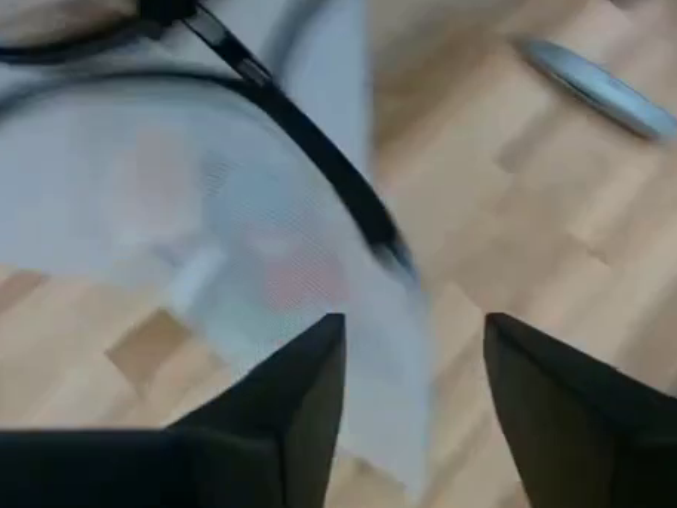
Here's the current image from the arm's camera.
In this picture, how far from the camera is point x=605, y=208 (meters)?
0.391 m.

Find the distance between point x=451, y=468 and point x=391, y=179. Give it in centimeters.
They're about 22.3 cm apart.

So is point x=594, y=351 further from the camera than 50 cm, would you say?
No.

